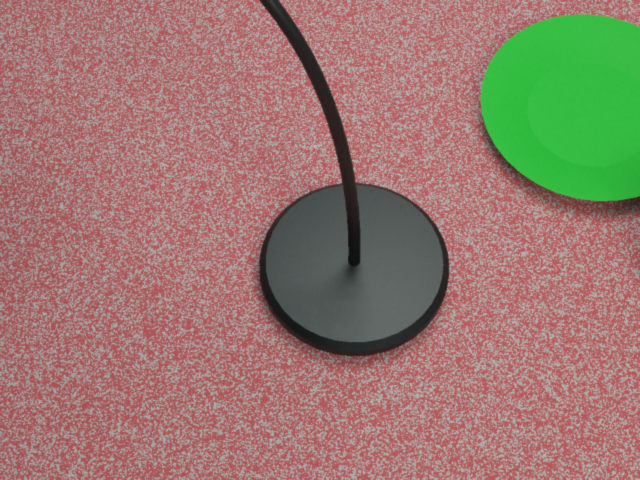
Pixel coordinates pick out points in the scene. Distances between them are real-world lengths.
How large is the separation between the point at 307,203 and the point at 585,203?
211 mm

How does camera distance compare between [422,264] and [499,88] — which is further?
[499,88]

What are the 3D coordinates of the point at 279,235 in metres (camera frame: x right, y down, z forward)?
(-0.030, -0.003, 1.002)

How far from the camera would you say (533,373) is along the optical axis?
0.970 meters

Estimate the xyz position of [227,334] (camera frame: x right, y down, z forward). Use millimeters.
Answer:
(-66, 68, 984)

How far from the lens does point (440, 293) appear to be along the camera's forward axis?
982 mm

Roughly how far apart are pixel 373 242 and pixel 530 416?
0.168 metres

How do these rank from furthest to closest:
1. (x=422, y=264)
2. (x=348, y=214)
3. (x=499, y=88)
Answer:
(x=499, y=88)
(x=422, y=264)
(x=348, y=214)

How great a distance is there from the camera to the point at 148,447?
3.094 feet

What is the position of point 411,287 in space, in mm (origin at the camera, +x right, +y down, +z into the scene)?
(66, 34, 982)

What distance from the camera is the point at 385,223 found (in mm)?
1007

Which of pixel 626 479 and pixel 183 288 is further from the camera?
pixel 183 288

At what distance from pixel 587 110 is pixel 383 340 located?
10.30 inches

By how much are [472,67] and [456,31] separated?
0.037 metres

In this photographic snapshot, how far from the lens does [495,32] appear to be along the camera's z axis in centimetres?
111.3

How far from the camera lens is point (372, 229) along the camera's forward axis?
1.005 meters

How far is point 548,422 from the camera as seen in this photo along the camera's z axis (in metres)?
0.953

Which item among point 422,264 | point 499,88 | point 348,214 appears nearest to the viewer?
point 348,214

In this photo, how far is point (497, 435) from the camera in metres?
0.948

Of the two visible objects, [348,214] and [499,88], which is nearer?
[348,214]

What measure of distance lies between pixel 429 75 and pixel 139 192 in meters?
0.249

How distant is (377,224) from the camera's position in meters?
1.007

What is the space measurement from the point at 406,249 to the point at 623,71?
245 millimetres
